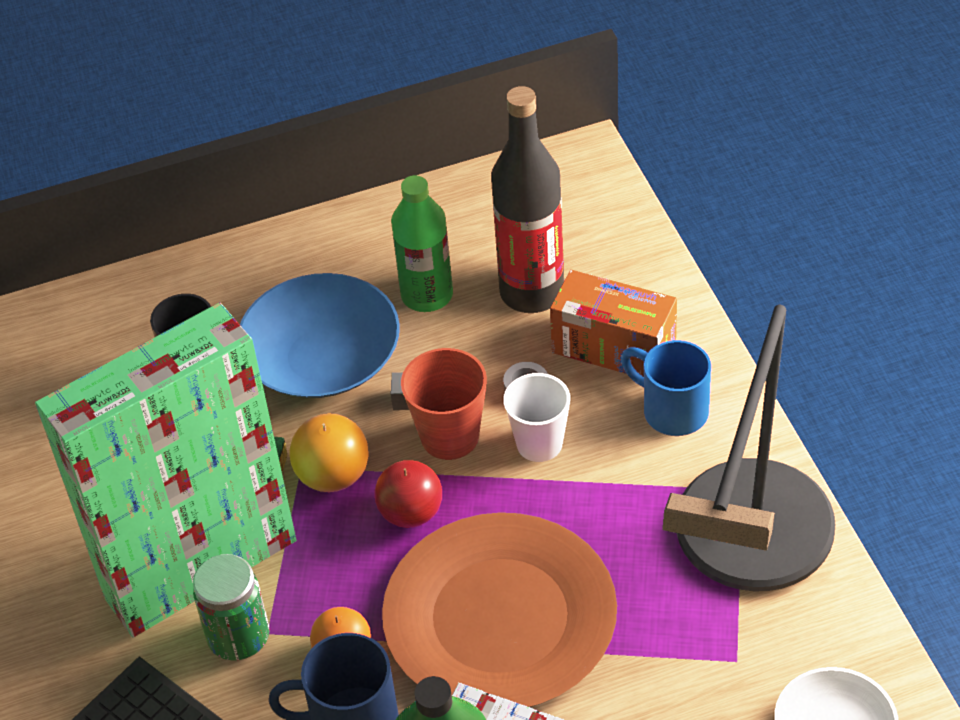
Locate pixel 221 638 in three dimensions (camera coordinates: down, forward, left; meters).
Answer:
(0.277, 2.020, 0.257)

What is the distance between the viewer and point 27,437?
7.418ft

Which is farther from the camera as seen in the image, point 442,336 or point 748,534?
point 442,336

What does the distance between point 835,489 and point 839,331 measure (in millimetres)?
339

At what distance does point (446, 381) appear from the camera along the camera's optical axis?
2211 mm

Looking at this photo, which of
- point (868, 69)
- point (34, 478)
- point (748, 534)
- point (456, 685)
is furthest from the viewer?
point (868, 69)

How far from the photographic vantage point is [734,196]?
12.169 ft

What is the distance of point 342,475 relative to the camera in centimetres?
214.1

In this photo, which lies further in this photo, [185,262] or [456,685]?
[185,262]

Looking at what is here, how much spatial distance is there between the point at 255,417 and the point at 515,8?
89.12 inches

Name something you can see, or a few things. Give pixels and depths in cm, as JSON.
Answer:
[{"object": "mug", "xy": [673, 385], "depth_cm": 225.1}, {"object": "bottle", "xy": [527, 212], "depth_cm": 221.1}]

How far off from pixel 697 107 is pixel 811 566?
1927mm

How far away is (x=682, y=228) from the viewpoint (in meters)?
3.664

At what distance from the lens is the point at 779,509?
211.6 cm

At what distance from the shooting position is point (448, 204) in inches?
96.81

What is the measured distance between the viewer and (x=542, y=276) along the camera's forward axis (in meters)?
2.293

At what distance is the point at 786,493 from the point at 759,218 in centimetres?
160.1

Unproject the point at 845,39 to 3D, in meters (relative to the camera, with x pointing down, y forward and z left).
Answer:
(-0.626, 3.969, -0.714)
